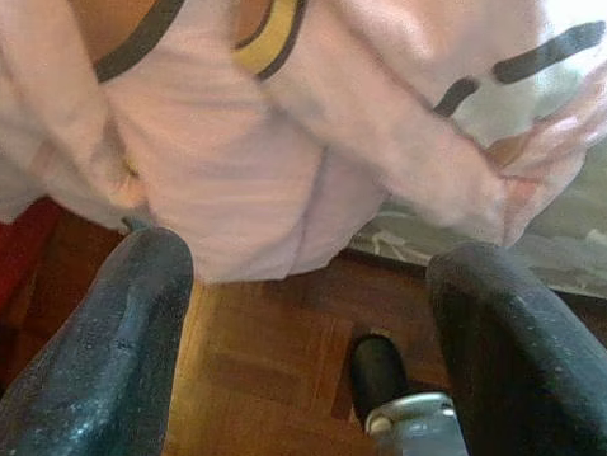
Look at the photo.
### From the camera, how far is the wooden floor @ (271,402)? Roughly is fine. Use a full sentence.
The camera depth at the wooden floor @ (271,402) is 0.66 metres.

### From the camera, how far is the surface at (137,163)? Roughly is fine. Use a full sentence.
The camera depth at the surface at (137,163) is 0.25 metres.

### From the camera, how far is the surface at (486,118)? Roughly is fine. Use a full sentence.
The camera depth at the surface at (486,118) is 0.23 metres.

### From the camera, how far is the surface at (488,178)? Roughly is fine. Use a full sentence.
The camera depth at the surface at (488,178) is 0.25 metres.

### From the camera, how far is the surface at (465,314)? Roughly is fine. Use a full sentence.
The camera depth at the surface at (465,314) is 0.09 metres.

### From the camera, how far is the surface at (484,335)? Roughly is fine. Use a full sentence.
The camera depth at the surface at (484,335) is 0.08 metres.

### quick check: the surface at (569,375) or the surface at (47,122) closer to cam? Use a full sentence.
In this photo, of the surface at (569,375) and the surface at (47,122), the one closer to the camera is the surface at (569,375).

